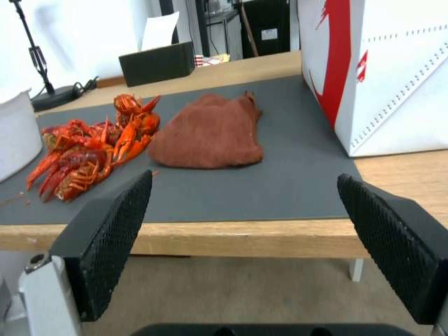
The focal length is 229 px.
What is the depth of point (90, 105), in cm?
69.1
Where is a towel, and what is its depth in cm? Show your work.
Position in the image: (208, 133)
Endpoints: (154, 135), (257, 128)
Span in pixels = sqrt((257 - 154)^2 + (135 - 128)^2) = 103 px
Physical span ≈ 15.4 cm
Distance = focal length * physical span / span in pixels = 229 * 15.4 / 103 = 34.2 cm
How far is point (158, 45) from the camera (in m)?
0.781
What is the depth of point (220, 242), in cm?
22.0
